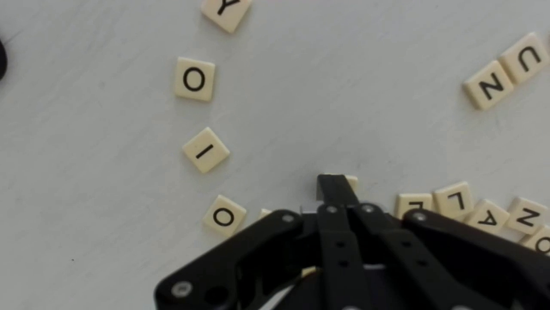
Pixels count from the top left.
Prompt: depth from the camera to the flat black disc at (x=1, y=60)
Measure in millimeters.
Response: 153

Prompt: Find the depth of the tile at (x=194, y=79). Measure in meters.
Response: 0.157

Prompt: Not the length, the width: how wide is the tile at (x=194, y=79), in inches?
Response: 0.8

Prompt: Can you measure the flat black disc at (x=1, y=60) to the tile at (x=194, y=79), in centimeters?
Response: 9.3

